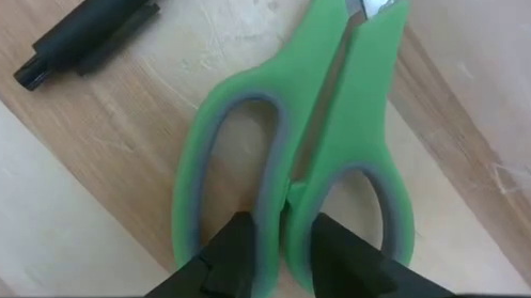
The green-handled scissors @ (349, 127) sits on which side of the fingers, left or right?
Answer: right
